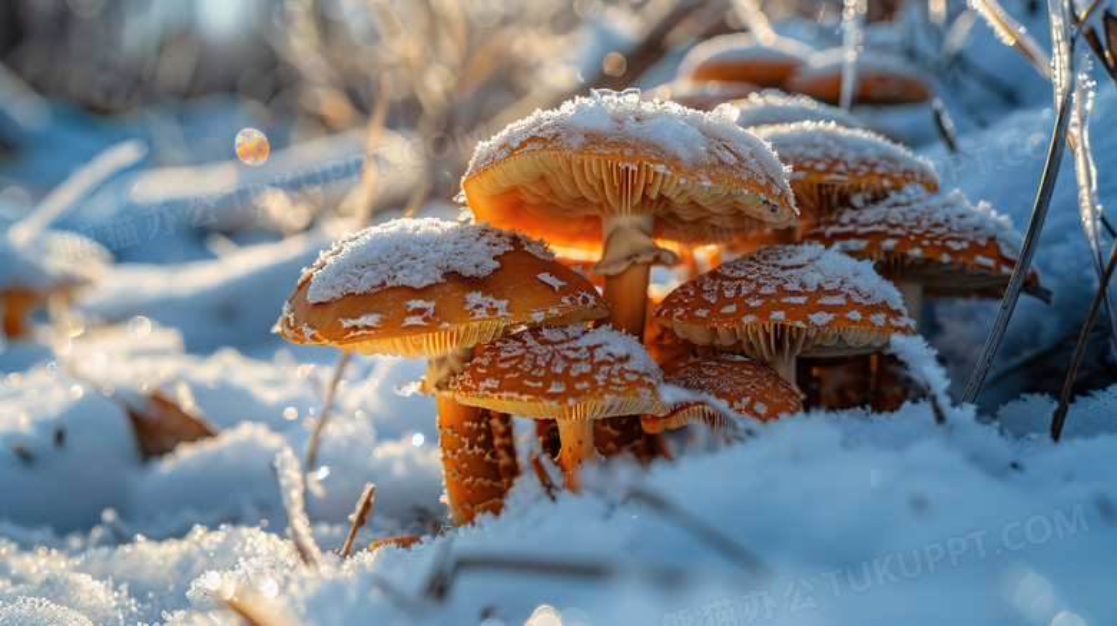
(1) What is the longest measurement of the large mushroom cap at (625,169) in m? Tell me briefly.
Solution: Estimated 0.068 m.
